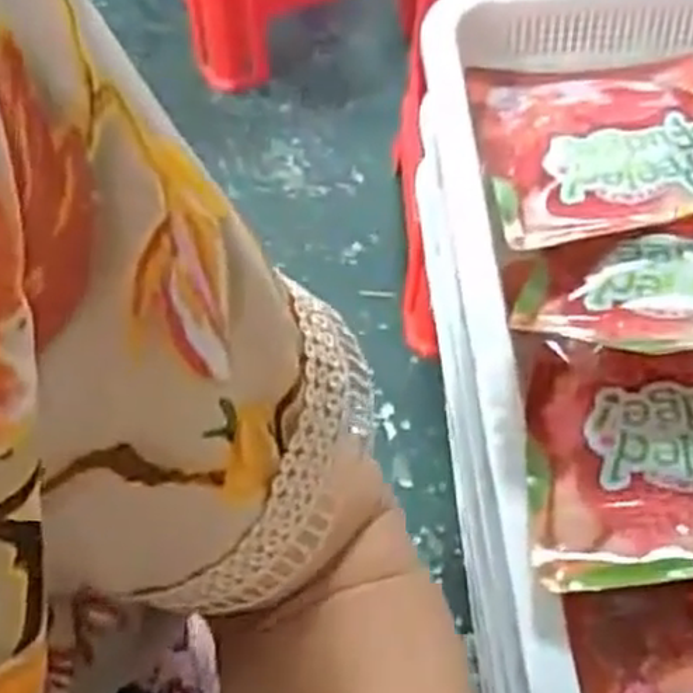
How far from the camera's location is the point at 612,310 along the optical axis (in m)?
0.435

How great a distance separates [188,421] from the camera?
18.5cm

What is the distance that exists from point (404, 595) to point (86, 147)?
16.8 centimetres

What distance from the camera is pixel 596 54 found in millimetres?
623

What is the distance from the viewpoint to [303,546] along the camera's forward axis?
0.232 m

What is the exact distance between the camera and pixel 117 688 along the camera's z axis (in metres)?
0.315

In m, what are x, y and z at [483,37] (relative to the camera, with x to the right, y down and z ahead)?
(0.090, -0.199, 0.617)

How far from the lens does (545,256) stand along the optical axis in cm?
46.8

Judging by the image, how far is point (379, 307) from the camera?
124.8 centimetres

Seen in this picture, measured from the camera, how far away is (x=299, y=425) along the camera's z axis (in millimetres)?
218

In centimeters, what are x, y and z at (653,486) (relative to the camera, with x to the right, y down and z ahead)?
(13.3, 6.1, 39.7)

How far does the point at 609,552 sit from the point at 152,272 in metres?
0.273

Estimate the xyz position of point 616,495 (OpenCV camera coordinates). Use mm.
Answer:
(117, 65, 395)

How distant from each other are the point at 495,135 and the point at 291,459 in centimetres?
38.2

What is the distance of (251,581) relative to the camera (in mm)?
234
